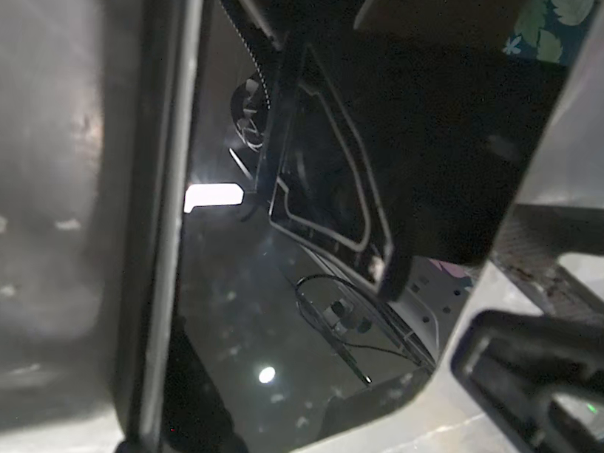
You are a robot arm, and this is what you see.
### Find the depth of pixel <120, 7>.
55 millimetres

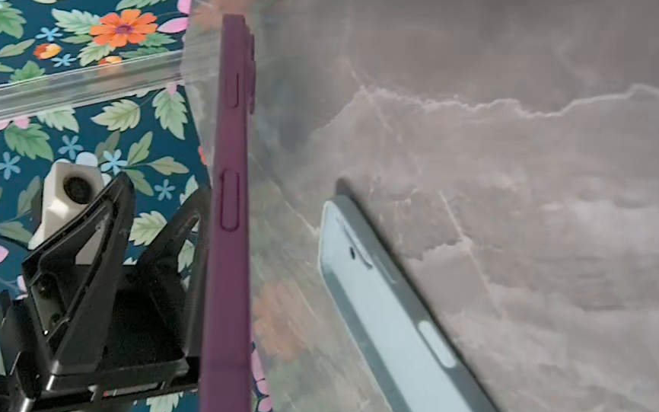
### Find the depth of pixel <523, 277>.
200 millimetres

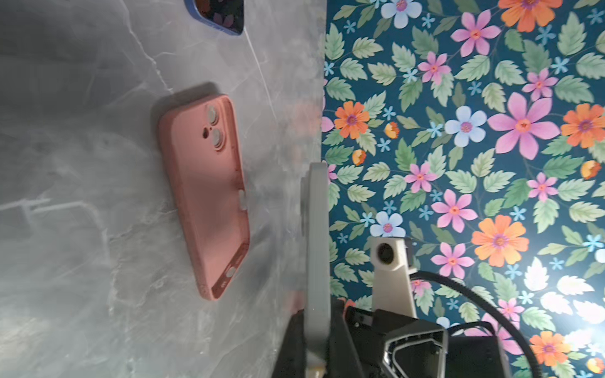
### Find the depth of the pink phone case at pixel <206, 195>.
224 millimetres

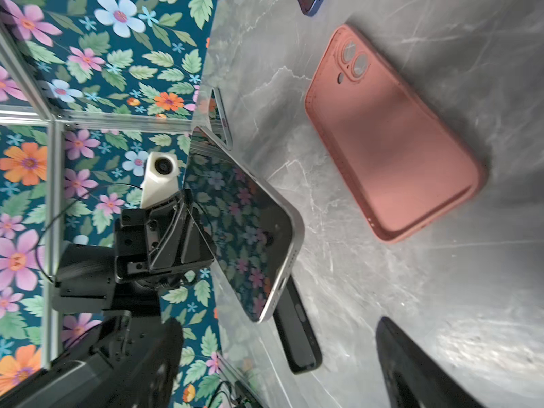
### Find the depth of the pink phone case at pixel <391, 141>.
153 millimetres

